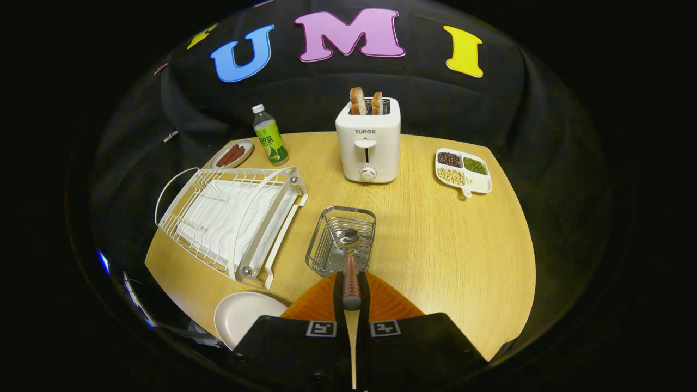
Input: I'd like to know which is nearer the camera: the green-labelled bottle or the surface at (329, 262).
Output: the surface at (329, 262)
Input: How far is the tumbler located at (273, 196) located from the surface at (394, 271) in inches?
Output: not found
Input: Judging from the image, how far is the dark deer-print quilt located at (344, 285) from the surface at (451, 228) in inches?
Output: no dark deer-print quilt in this image
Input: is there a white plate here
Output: yes
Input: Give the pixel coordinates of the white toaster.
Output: (368, 142)
